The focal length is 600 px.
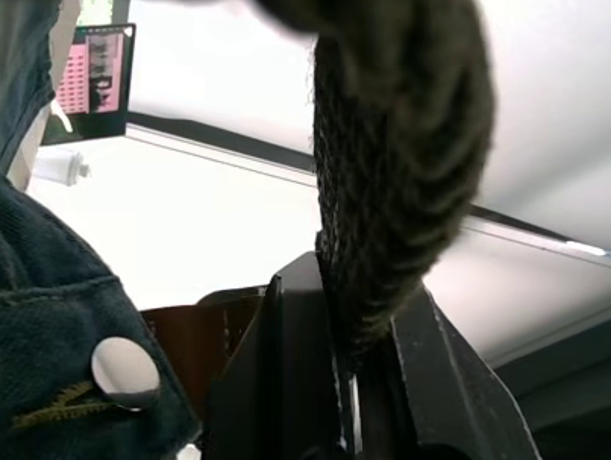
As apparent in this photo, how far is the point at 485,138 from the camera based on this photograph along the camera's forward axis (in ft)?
0.178

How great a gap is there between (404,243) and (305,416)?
0.022 metres

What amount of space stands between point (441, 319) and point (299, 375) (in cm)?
2.0

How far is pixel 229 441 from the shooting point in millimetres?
65

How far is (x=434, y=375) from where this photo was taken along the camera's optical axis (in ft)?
0.223

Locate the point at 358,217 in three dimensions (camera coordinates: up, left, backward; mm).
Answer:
(1, -6, -65)

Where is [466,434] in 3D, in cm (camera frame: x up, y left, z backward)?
(-2.1, -1.7, -6.2)

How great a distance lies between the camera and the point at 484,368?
0.071 metres

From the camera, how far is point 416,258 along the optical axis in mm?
60

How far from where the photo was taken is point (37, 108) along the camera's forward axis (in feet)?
1.743

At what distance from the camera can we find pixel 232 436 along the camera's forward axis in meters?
0.065

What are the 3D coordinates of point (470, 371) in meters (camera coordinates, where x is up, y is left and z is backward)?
(-0.017, -0.019, -0.070)

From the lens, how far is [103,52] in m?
0.938

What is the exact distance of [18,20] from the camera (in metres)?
0.416
